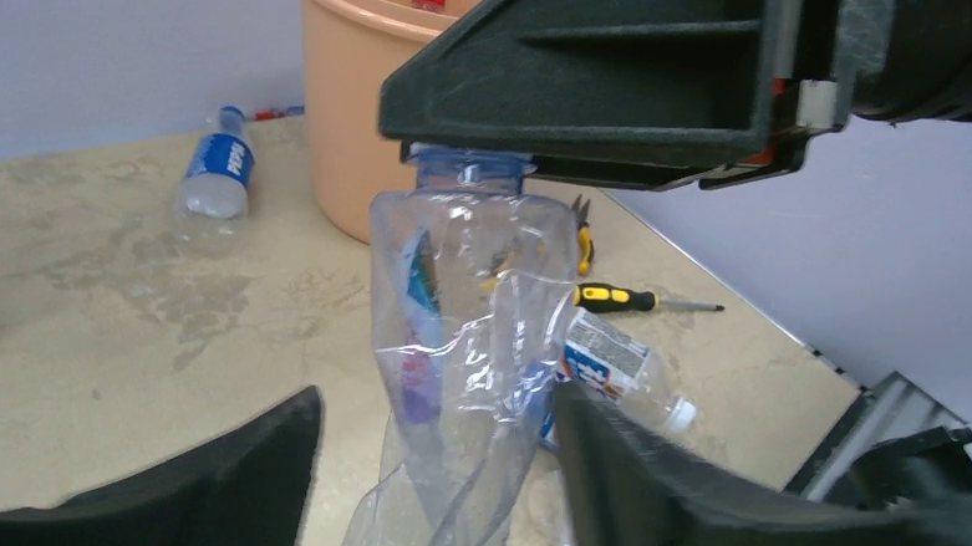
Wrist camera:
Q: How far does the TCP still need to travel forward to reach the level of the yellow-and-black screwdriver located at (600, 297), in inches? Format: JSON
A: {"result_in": 11.5}
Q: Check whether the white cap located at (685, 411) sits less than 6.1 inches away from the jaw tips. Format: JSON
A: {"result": false}
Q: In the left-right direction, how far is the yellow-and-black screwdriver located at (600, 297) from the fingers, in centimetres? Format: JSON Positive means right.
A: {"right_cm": 13.8}
